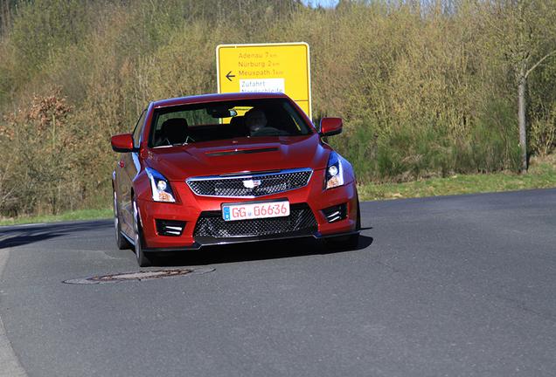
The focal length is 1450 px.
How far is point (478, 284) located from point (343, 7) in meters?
56.1

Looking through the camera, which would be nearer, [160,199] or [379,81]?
[160,199]

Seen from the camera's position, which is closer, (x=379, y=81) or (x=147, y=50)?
(x=379, y=81)

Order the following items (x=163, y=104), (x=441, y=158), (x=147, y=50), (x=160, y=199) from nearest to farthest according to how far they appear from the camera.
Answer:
(x=160, y=199) → (x=163, y=104) → (x=441, y=158) → (x=147, y=50)

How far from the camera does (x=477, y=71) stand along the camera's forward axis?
47.6 m

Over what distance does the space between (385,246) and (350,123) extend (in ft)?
119

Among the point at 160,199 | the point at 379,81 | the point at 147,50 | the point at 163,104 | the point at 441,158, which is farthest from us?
the point at 147,50

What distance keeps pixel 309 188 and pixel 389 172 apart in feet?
91.8

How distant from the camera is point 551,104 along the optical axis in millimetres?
45281

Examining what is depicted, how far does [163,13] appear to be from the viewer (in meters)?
75.7

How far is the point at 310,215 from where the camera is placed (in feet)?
44.0

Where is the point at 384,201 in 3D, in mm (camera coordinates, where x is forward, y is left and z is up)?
(30984, -2263, -270)

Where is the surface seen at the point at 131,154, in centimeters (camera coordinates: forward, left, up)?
(1647, 166, 39)

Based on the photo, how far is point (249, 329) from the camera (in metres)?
8.98

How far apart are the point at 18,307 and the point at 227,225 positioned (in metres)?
2.48

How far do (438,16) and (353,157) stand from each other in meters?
10.4

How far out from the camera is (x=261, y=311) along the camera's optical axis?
32.3 feet

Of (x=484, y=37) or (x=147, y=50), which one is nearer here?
(x=484, y=37)

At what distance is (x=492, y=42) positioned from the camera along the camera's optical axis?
4331 centimetres

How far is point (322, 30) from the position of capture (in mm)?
63219

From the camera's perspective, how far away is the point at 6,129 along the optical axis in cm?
4872

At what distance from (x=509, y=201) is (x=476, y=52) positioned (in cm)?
2291

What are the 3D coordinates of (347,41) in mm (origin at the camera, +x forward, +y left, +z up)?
(55219, -2639, 5593)
